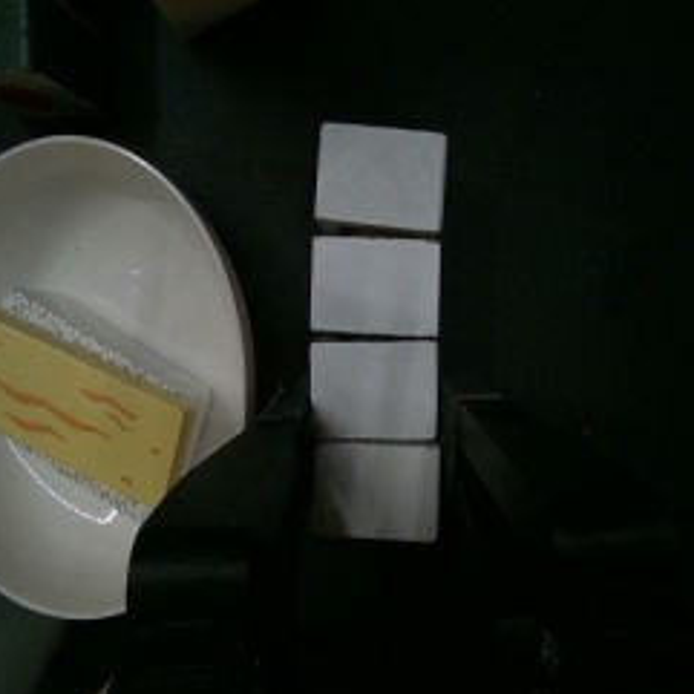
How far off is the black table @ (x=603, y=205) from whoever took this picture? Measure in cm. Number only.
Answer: 15.6
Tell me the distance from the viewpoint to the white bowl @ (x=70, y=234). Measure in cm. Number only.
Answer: 15.3
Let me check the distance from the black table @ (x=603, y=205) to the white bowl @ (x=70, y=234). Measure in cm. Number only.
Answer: 18.4
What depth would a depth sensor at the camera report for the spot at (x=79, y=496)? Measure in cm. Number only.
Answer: 15.4
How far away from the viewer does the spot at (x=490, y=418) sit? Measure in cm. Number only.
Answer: 10.6
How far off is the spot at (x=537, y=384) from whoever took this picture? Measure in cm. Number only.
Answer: 16.0
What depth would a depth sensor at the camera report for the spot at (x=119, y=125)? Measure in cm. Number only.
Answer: 17.2
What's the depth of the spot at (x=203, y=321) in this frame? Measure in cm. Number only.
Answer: 15.6
